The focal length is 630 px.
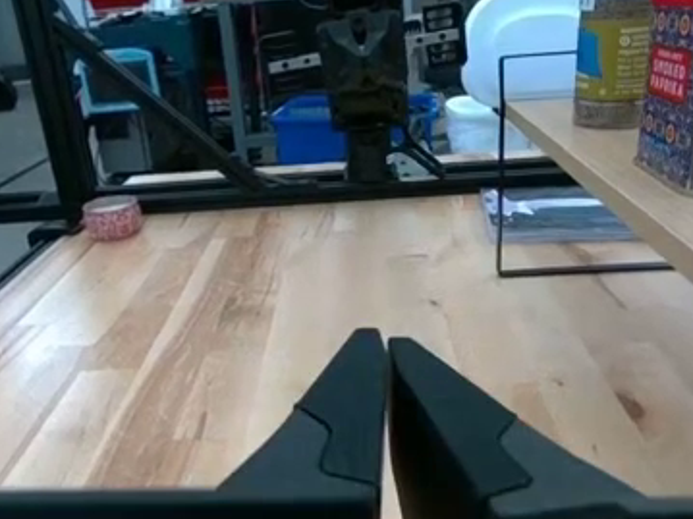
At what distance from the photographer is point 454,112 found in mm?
1967

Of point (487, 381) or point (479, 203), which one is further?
point (479, 203)

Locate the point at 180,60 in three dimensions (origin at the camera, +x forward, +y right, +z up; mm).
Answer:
(2489, -670, 800)

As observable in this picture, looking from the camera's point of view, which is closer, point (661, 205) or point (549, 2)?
point (661, 205)

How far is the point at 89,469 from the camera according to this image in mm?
348

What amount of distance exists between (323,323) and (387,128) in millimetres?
317

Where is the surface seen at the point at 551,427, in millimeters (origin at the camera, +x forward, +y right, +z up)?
(361, 116, -96)

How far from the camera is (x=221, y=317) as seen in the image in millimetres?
505

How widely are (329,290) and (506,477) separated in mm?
477

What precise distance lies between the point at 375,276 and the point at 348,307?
0.057m

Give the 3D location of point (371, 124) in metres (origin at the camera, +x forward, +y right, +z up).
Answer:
(0.717, 0.028, 0.155)

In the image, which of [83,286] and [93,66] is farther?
[93,66]

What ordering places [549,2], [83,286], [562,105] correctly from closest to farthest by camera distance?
[562,105] → [83,286] → [549,2]

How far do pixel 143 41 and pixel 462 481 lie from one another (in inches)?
105.16

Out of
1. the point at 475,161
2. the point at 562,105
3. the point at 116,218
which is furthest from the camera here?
the point at 475,161

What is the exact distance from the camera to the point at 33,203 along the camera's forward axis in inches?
30.48

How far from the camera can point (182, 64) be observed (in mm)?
2492

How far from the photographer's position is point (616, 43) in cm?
36.4

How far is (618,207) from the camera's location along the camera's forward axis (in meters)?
0.276

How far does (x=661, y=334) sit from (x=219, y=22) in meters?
2.482

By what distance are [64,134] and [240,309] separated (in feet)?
1.212

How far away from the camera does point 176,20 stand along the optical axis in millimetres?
2423

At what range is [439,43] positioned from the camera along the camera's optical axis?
1.829 ft
